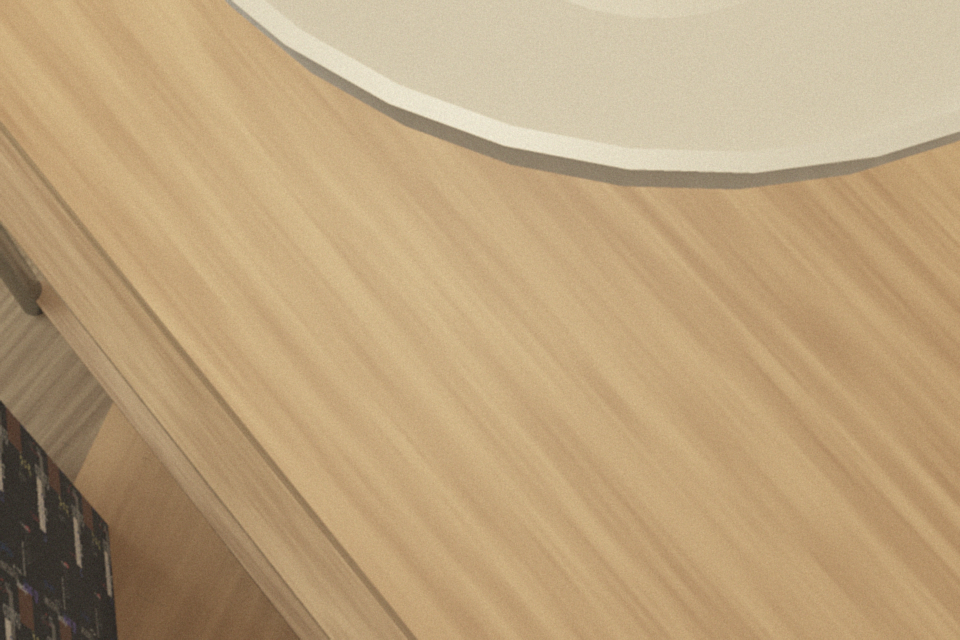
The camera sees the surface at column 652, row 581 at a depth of 285 millimeters.
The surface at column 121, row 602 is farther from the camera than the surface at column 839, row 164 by 571 millimeters.
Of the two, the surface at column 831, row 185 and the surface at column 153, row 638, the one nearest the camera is the surface at column 831, row 185.
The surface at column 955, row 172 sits 308 millimeters from the camera.
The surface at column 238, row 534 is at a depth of 805 millimeters.
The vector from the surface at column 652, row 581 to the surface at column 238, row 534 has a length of 540 millimeters.
